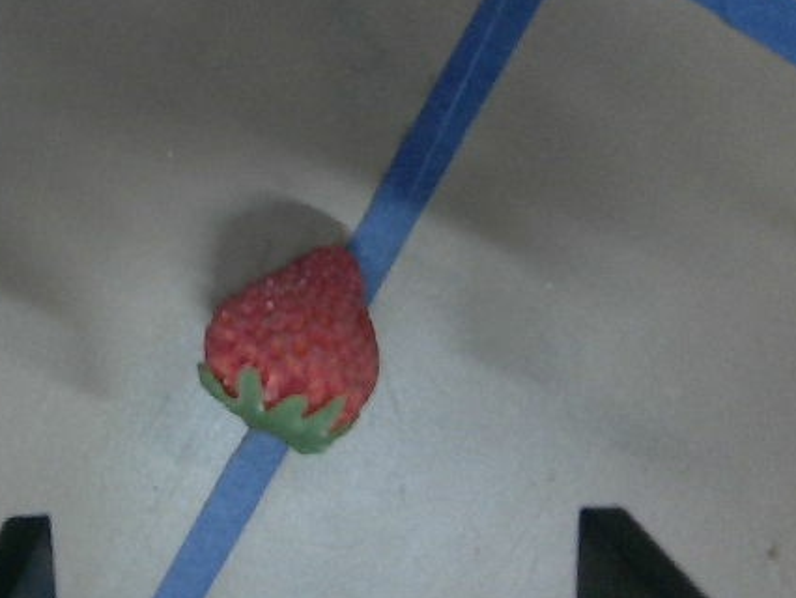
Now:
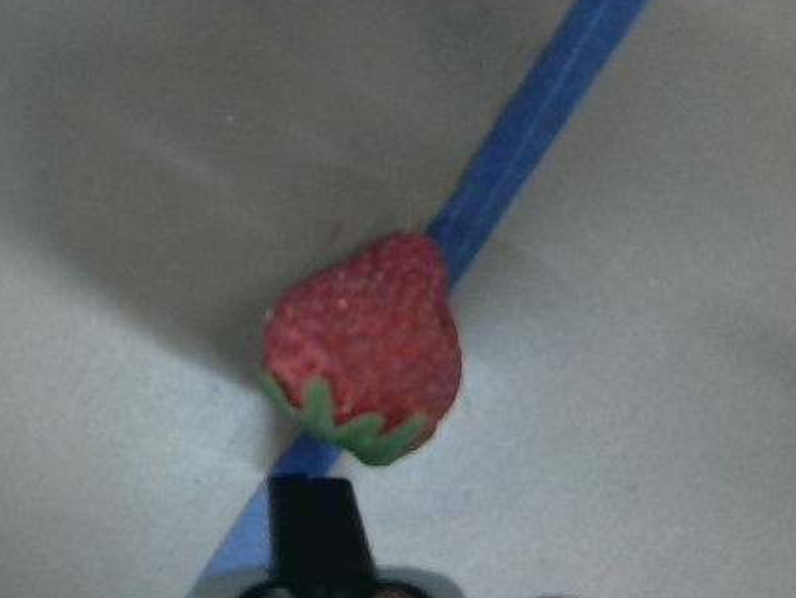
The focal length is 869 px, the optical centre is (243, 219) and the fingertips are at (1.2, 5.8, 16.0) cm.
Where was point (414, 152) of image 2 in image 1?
[331, 177]
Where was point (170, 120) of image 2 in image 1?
[118, 159]
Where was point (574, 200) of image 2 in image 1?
[472, 215]
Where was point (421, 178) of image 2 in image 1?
[339, 200]
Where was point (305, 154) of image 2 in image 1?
[237, 182]
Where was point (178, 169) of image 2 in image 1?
[126, 201]
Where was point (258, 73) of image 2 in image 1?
[192, 116]
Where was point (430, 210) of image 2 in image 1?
[349, 227]
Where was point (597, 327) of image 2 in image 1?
[503, 328]
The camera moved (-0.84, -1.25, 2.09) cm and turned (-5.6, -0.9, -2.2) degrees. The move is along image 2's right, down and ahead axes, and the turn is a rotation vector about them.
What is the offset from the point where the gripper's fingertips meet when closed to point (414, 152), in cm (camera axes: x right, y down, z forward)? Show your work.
Match in image 1: (331, 177)
Lens distortion: small
Corrected for the turn = (331, 177) rotated by (5.6, 0.9, 2.2) degrees = (349, 95)
Shift in x = 349 - 414 = -65 px
Pixels from centre = 349 - 243 = 106 px
Depth = (focal length * move right - pixels from centre * move ahead) / shift = (869 * (-0.84) - 106 * 2.09) / (-65) = (-729.96 - 221.54) / (-65) = -951.5 / (-65) = 14.6 cm
Right of the camera = (x - centre x) * depth / focal length = (414 - 243) * 14.6 / 869 = 2.9 cm
Down from the camera = (y - centre y) * depth / focal length = (152 - 219) * 14.6 / 869 = -1.1 cm
Offset = (right, down, depth) - fingertips = (2.9, -1.1, 14.6) - (1.2, 5.8, 16.0) = (1.7, -6.9, -1.4) cm
If I closed now, would that point be between the fingertips? no
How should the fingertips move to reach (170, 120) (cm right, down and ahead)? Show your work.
Match in image 1: (118, 159)
Lens distortion: small
Corrected for the turn = (118, 159) rotated by (5.6, 0.9, 2.2) degrees = (135, 68)
Shift in y = 68 - 120 = -52 px
Pixels from centre = 68 - 219 = -151 px
Depth = (focal length * move down - pixels from centre * move ahead) / shift = (869 * (-1.25) - (-151) * 2.09) / (-52) = (-1086.25 - (-315.59)) / (-52) = -770.66 / (-52) = 14.8 cm
Right of the camera = (x - centre x) * depth / focal length = (170 - 243) * 14.8 / 869 = -1.2 cm
Down from the camera = (y - centre y) * depth / focal length = (120 - 219) * 14.8 / 869 = -1.7 cm
Offset = (right, down, depth) - fingertips = (-1.2, -1.7, 14.8) - (1.2, 5.8, 16.0) = (-2.4, -7.5, -1.2) cm
If I closed now, would that point be between the fingertips? no
